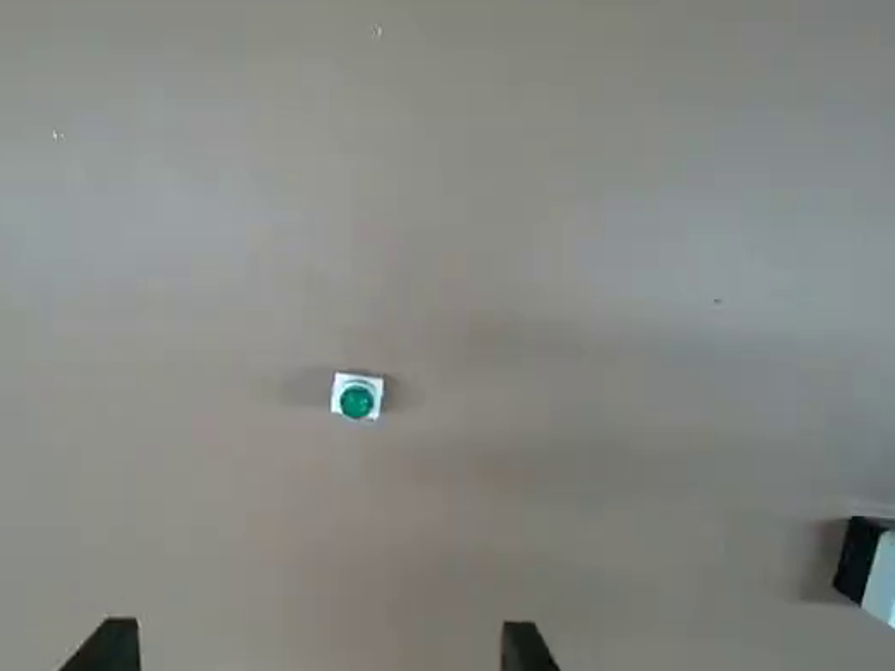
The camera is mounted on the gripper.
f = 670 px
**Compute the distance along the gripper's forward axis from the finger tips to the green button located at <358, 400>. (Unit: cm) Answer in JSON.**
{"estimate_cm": 34}

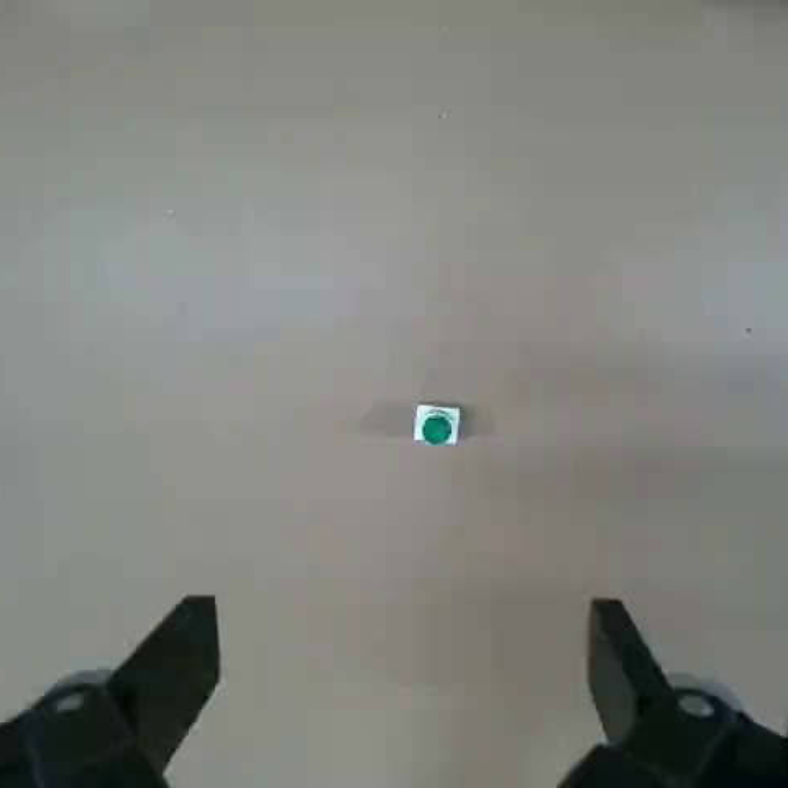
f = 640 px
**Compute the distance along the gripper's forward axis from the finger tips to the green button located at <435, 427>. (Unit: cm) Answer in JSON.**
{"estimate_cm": 38}

